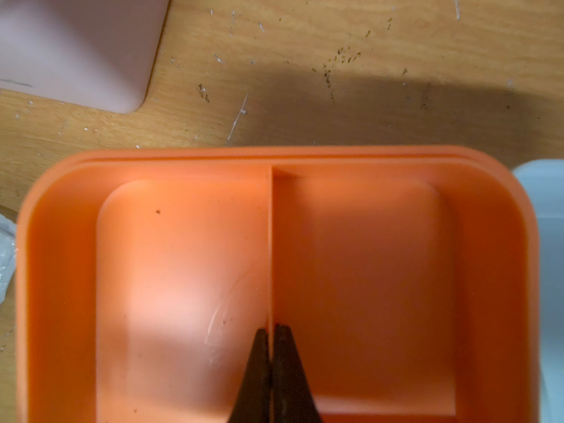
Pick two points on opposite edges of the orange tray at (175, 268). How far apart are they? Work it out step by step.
Actual span ≈ 17.6 cm
Edges: (16, 284), (537, 284)
Span in pixels = 537 - 16 = 521 px
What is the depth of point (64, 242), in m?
0.098
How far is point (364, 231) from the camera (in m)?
0.111
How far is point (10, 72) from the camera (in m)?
0.185
